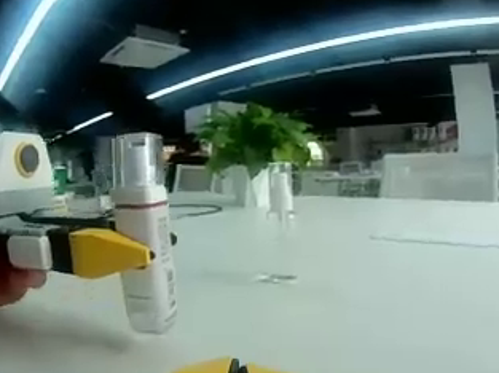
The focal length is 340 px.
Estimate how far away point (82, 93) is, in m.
4.76
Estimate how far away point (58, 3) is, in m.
2.60
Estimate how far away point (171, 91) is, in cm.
501.6
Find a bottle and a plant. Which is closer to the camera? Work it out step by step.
Bottle: pixel (139, 193), depth: about 18.8 cm
Plant: pixel (252, 137), depth: about 94.1 cm
Comparison: 18.8 < 94.1
Answer: bottle
